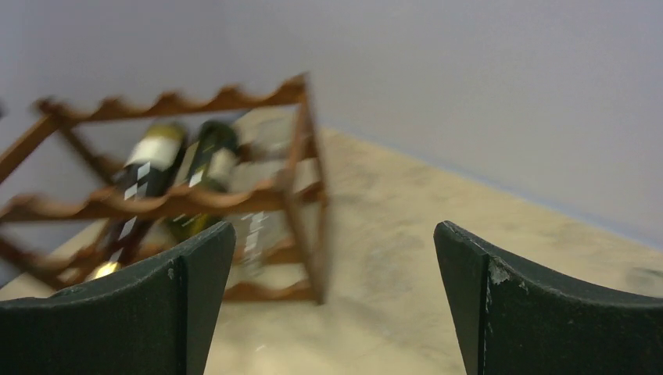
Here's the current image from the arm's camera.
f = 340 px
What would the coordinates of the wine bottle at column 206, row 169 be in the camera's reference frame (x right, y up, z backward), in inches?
(-7.4, 1.3, -19.0)
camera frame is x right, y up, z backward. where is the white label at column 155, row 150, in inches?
(-11.1, 2.6, -20.5)
